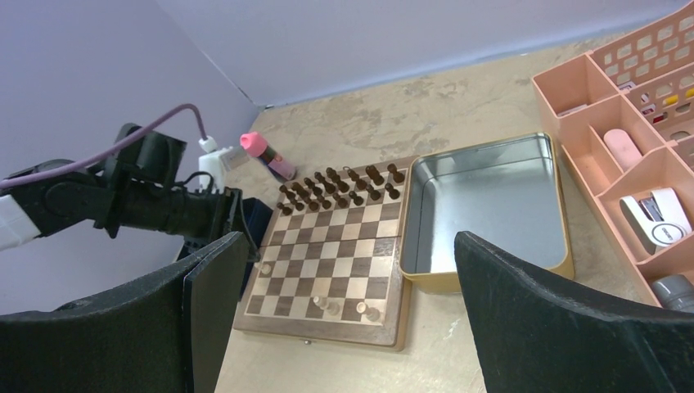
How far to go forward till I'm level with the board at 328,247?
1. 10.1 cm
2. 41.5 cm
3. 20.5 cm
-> 3
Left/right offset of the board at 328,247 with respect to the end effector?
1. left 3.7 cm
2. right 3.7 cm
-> 1
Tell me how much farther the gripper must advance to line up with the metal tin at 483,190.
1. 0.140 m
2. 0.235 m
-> 2
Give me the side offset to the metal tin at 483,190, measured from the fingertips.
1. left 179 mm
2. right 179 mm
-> 2
